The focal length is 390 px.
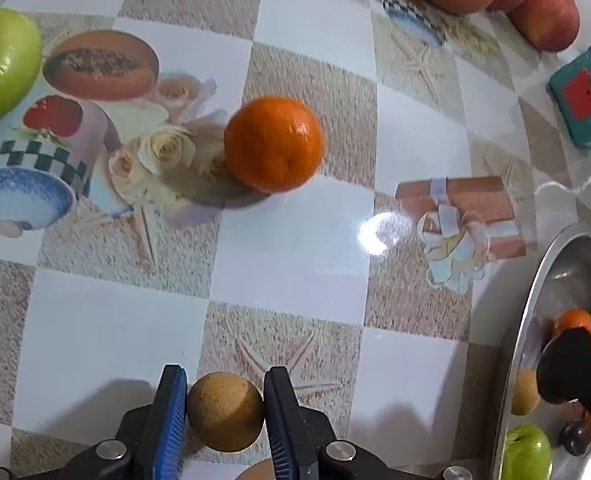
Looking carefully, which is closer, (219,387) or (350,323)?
(219,387)

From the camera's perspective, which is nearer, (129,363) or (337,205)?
(129,363)

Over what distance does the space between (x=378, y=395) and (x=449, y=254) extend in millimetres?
79

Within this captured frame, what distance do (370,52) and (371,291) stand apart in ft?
0.43

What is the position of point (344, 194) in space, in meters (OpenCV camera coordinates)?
(0.022, -0.020, 0.172)

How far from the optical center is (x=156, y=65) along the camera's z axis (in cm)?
15.3

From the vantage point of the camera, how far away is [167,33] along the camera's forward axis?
0.517 feet

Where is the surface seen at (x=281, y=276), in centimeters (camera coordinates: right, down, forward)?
(-0.6, 1.4, 15.3)

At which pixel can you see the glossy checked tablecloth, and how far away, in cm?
(113, 310), 12.6 cm

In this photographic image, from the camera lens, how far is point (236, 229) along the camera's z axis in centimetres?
15.0

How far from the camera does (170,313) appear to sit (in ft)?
0.44

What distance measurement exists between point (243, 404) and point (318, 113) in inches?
5.12

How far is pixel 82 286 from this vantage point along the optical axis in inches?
4.87

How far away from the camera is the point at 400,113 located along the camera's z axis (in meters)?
0.20

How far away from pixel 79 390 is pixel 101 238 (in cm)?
5.7

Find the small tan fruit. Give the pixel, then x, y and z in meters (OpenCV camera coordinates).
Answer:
[225,413], at (-0.020, 0.051, 0.106)

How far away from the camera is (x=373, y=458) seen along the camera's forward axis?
0.247ft

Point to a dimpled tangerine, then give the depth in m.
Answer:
[272, 143], 0.130 m

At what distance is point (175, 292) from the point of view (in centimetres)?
13.6

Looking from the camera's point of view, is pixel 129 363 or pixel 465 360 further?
pixel 465 360
